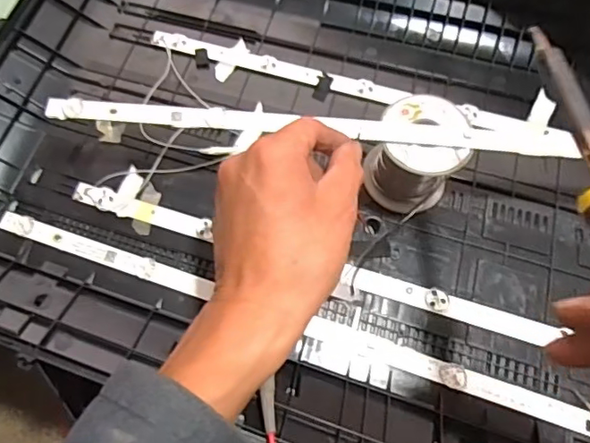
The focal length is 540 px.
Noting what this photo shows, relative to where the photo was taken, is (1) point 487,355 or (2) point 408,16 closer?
(1) point 487,355

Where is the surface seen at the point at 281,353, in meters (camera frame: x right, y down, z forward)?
(-0.009, 0.062, 0.274)

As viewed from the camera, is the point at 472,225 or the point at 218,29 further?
the point at 218,29

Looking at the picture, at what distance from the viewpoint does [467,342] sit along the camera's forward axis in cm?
40.1

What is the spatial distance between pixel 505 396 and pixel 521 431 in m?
0.020

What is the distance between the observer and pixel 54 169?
423 mm

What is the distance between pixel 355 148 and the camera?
346 mm

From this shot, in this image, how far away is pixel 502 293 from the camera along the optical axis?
1.358 feet

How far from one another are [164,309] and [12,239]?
132 mm

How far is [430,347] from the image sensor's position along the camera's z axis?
0.401 meters

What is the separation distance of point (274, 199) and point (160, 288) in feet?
0.522

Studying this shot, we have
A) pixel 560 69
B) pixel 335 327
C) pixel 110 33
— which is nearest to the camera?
pixel 560 69

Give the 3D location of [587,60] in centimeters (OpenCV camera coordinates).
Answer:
(24.1, -13.8, 48.2)

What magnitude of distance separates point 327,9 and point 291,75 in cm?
7.6

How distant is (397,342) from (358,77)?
0.219 meters

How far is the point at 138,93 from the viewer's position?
17.91 inches

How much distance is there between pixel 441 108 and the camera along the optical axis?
385 mm

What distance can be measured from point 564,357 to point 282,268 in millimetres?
125

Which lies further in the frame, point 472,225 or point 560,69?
point 472,225

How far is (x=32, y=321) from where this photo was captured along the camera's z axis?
35.6cm

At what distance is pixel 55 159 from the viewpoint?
0.426 m

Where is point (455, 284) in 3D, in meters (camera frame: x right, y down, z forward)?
(0.110, 0.041, 0.416)

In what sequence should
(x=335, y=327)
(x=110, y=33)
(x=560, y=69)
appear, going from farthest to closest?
(x=110, y=33) → (x=335, y=327) → (x=560, y=69)
